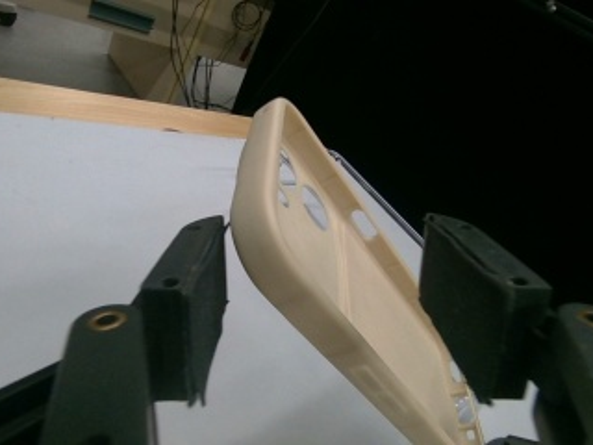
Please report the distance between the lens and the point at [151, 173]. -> 36.6 centimeters
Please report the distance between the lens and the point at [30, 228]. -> 25.6 centimeters
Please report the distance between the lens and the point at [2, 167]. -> 28.1 centimeters
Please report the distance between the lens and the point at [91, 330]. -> 6.3 centimeters
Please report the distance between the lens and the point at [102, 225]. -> 29.1 centimeters
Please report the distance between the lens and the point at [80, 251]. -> 26.3 centimeters
